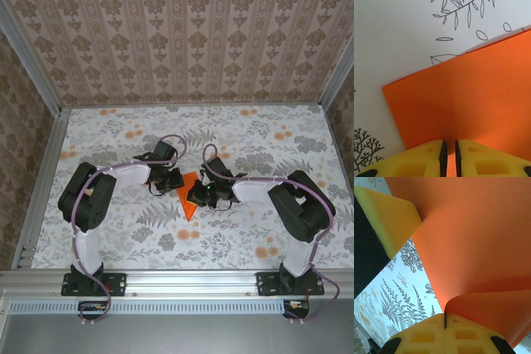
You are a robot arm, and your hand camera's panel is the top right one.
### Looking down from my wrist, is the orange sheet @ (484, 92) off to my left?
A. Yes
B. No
B. No

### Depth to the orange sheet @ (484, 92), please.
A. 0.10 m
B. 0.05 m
A. 0.10 m

